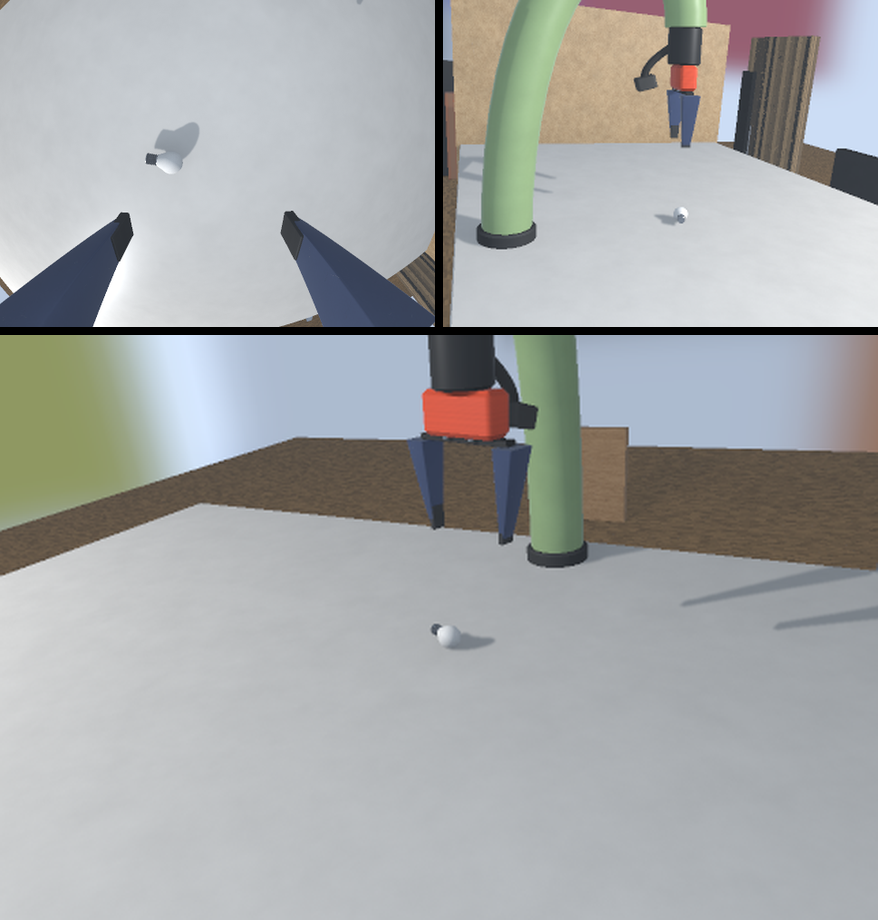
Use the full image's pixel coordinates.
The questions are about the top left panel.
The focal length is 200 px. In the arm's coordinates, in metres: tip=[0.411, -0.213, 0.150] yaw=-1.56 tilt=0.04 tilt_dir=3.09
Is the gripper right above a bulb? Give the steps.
Bulb: pixel (166, 161)
Spot straight below the gripper: (206, 155)
Offset right in the image ~ -0.045 m
Offset up in the image ~ 0.001 m
Image right, in the arm's axes = (cos(yaw), sin(yaw)) = (cos(-1.56), sin(-1.56)) = (0.011, -1.000)
Image up, in the arm's axes = (-sin(yaw), cos(yaw)) = (1.000, 0.011)
Move = offset right * image right + offset up * image up = -0.045 * (0.011, -1.000) + 0.001 * (1.000, 0.011) = (0.001, 0.045) m
New position = tip + move = (0.411, -0.213) + (0.001, 0.045) = (0.412, -0.168) m
Length of the move = sqrt(0.001**2 + 0.045**2) = 0.045 m
Lined up (within 0.02 m)? 0.045 >= 0.02, so no
